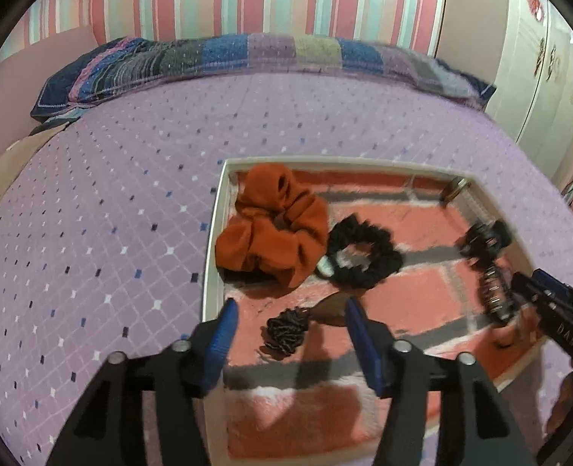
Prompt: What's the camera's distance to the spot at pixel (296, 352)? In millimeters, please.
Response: approx. 139 mm

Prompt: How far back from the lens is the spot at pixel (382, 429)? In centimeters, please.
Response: approx. 10.2 cm

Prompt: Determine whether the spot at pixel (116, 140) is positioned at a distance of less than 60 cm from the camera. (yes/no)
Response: yes

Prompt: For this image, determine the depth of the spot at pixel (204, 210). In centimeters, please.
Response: approx. 21.8 cm

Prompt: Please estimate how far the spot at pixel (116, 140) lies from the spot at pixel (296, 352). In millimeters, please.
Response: approx. 472 mm

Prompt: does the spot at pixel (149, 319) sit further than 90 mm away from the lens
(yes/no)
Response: yes

